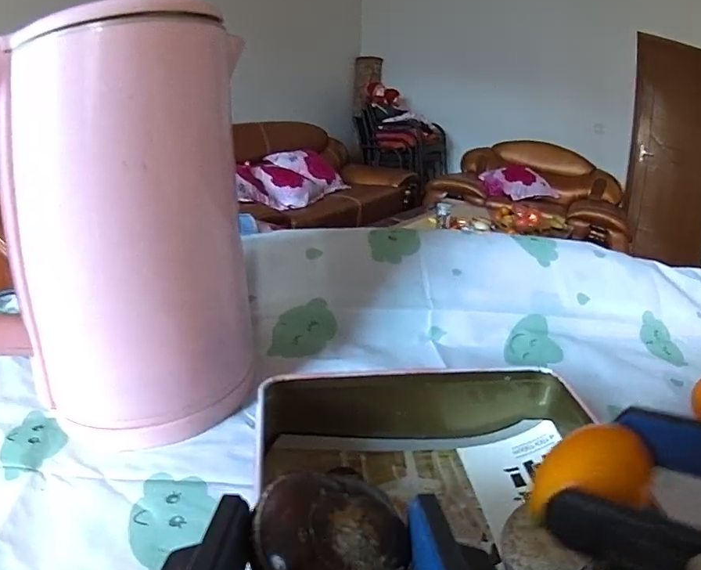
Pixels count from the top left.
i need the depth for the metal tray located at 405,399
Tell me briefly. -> Roughly 0.23 m.
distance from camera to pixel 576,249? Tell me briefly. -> About 0.42 m from the camera.
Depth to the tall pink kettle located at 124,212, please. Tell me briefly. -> Looks like 0.20 m.
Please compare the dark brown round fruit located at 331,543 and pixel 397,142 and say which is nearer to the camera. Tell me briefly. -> Pretty sure it's the dark brown round fruit located at 331,543.
